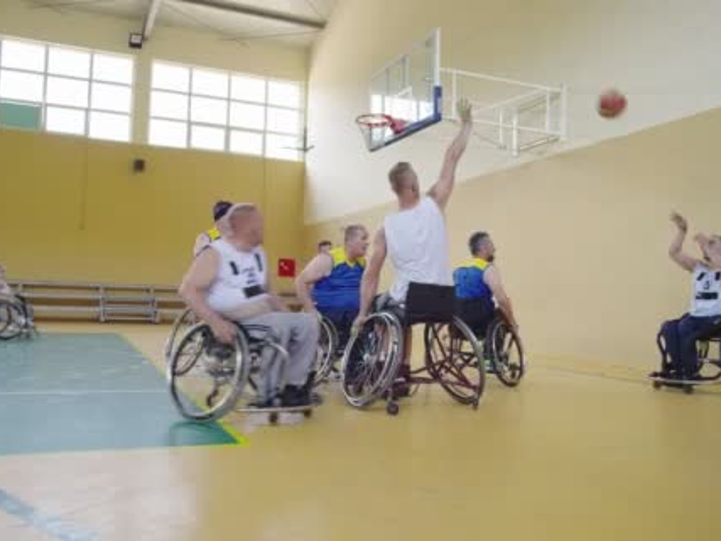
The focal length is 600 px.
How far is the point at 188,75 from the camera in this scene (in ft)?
36.8

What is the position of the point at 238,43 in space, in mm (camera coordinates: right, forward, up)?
(-2340, 11436, 4356)

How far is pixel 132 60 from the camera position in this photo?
35.4 feet

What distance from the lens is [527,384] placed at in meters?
4.11

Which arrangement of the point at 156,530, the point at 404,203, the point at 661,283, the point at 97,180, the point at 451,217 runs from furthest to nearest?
1. the point at 97,180
2. the point at 451,217
3. the point at 661,283
4. the point at 404,203
5. the point at 156,530

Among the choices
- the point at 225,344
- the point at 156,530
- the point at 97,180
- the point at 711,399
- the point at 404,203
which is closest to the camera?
the point at 156,530

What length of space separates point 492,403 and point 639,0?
11.9 ft

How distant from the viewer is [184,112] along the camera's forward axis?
11145 mm

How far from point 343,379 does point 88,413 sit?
3.84 ft

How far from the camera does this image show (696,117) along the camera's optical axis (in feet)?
14.5

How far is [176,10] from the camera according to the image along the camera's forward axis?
414 inches

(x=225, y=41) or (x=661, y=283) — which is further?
(x=225, y=41)

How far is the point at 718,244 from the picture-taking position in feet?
11.6

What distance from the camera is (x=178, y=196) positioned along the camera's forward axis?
10931mm

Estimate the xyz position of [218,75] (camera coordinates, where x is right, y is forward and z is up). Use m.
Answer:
(-2.74, 11.45, 3.75)

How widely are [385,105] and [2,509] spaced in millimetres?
6095

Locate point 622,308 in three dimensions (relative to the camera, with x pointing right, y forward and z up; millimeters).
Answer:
(2069, 4883, -301)

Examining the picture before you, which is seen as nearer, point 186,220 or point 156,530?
point 156,530

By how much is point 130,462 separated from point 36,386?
5.86ft

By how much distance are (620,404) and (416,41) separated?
235 inches

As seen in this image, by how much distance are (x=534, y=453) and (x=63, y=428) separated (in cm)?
173

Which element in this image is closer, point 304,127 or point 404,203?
point 404,203

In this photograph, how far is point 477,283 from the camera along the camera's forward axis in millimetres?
3852
